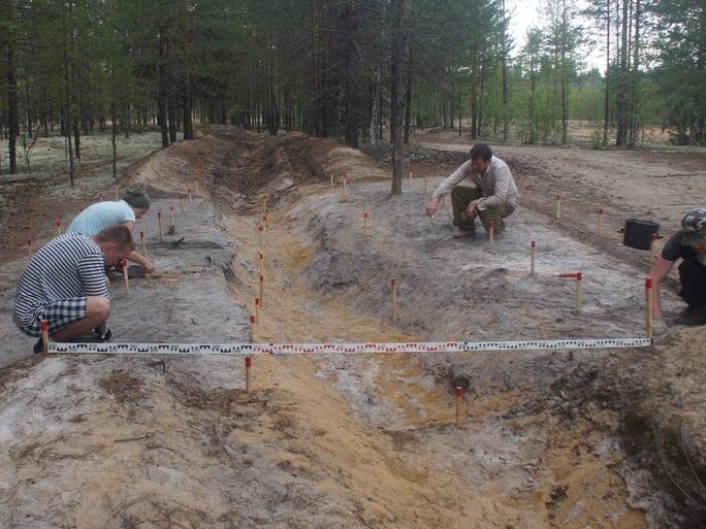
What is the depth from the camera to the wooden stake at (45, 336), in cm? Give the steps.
Edge pixels: (44, 319), (44, 352)
Real size parallel to the image plane: about 30.5 cm
Apparent size = 352 - 319 = 33 px
Focal length: about 670 px
Distance = focal length * real size / apparent size = 670 * 30.5 / 33 = 619.2 cm
